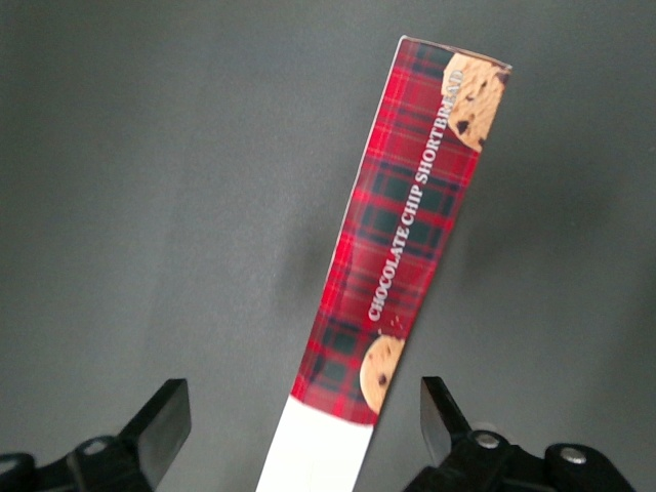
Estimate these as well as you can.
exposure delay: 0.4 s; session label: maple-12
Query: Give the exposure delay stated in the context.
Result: 0.4 s
Query: Which way should the end effector shift to line up with the box at [410, 230], left or right?
Result: right
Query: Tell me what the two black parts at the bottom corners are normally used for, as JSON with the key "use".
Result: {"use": "gripping and holding objects"}
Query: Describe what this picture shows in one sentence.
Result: A long, narrow chocolate chip shortbread box with a red tartan pattern and a white end lies on a plain grey surface, with two black gripper fingers at the bottom of the view.
